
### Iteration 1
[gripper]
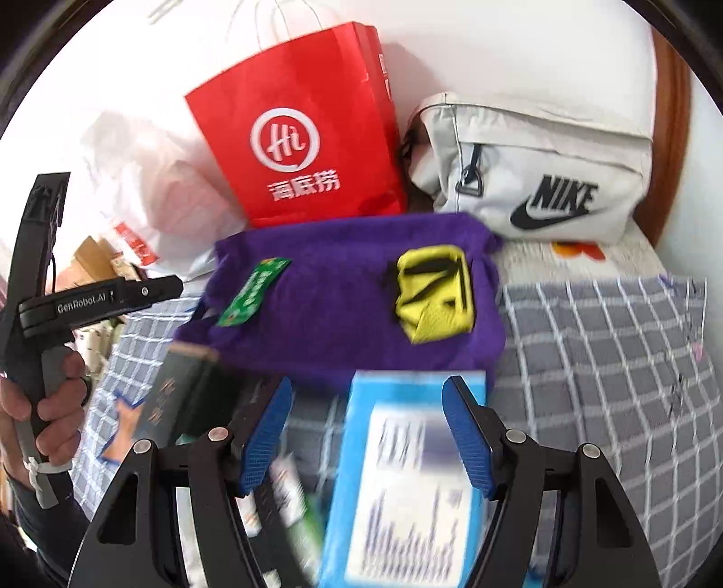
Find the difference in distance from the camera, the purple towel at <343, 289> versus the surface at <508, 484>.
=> 257 mm
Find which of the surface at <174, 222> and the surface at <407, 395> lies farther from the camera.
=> the surface at <174, 222>
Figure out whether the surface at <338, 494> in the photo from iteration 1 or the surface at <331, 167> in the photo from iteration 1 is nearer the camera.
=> the surface at <338, 494> in the photo from iteration 1

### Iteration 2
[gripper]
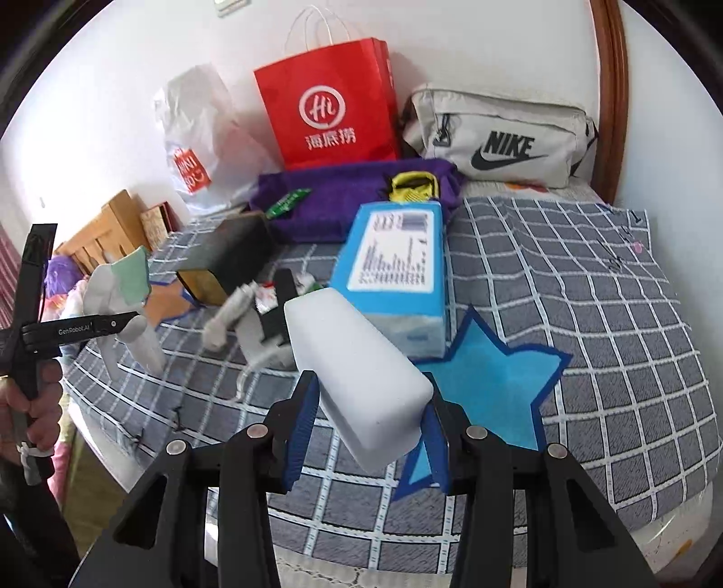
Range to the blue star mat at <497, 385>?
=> 188 mm
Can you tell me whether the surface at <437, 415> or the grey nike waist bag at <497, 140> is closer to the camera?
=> the surface at <437, 415>
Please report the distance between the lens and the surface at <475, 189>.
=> 410 mm

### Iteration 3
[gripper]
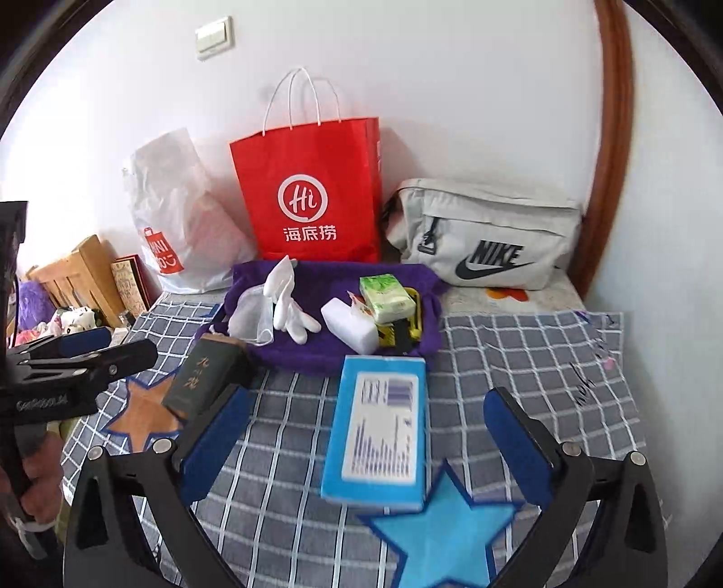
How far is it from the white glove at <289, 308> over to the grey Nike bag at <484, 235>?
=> 321 mm
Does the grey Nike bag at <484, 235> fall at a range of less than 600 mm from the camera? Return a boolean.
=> true
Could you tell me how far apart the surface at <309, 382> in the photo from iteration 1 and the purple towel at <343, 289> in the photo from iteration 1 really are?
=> 123 mm
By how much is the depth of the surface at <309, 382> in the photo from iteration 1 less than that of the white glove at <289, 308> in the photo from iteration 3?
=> 165 mm
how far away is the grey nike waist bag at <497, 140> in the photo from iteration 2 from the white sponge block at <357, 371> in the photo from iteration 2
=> 454 mm
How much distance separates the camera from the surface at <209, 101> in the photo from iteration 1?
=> 225 mm
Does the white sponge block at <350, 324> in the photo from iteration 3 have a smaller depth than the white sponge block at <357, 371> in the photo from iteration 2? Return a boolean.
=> false
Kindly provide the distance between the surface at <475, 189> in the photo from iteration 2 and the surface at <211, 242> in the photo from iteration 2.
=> 407 mm
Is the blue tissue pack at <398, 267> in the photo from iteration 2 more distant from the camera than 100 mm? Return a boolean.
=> true
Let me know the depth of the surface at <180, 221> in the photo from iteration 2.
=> 785 mm
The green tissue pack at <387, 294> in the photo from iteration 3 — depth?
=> 372 mm
